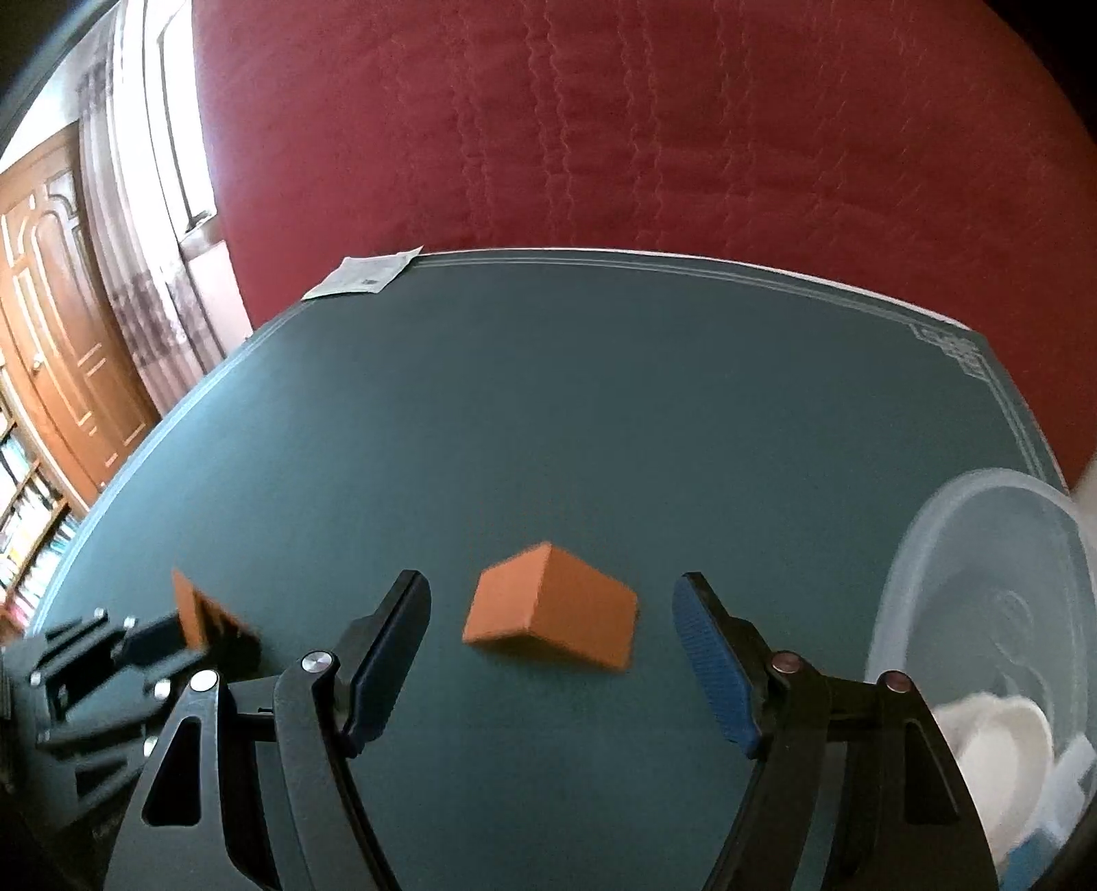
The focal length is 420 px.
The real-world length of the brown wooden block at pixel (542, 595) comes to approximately 5.3 cm.
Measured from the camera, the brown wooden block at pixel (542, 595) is 11.2 cm away.
